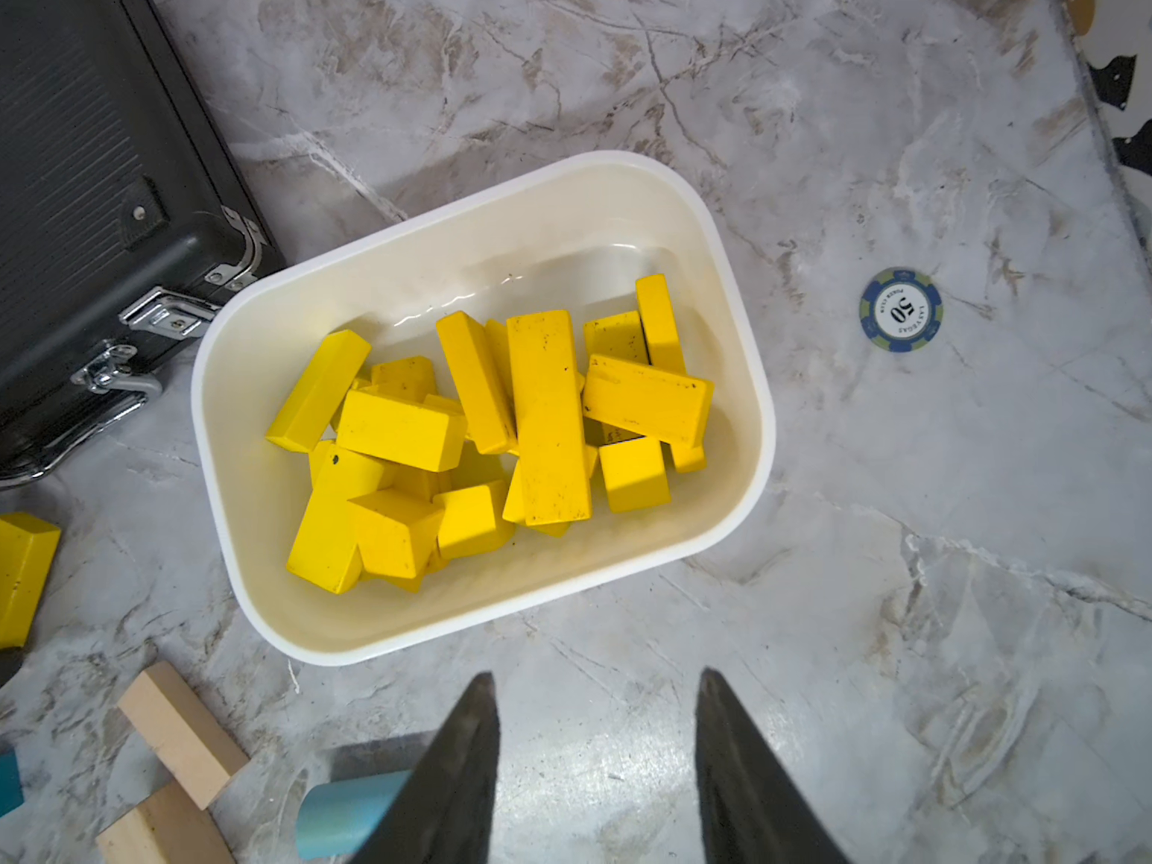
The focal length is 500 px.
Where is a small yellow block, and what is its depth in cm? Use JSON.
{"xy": [407, 433], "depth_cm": 22.4}
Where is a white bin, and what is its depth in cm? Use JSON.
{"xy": [551, 241], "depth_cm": 26.1}
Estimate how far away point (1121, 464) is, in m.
0.248
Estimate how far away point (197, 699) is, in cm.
28.6
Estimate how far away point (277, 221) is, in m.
0.297
